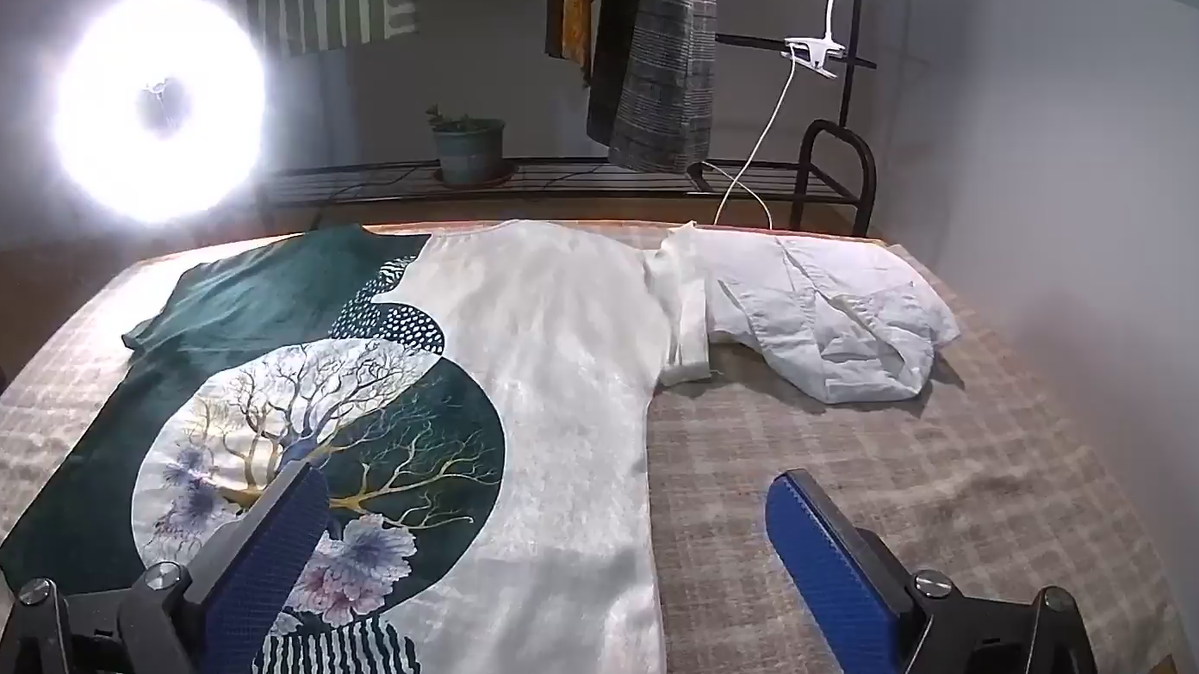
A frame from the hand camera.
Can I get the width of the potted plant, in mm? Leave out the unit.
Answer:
137
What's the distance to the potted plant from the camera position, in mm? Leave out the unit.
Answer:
1037
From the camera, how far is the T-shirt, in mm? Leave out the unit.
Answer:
206
